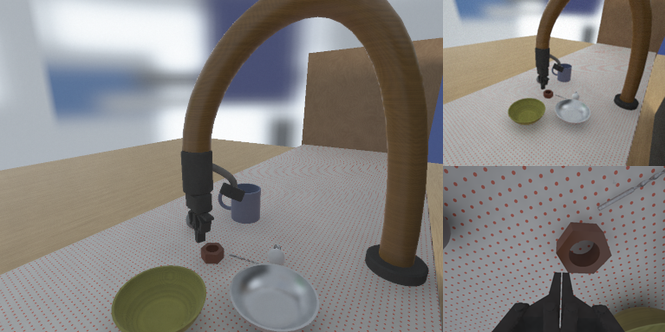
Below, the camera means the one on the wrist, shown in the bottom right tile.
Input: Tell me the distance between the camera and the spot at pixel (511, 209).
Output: 0.102 meters.
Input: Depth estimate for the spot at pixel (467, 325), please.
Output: 0.183 meters.
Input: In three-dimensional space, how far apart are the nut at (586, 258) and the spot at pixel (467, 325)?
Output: 0.191 meters.
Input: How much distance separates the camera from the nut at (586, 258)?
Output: 0.110 meters.
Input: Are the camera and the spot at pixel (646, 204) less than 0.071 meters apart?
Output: No.
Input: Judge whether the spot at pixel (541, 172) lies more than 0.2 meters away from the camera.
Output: No.
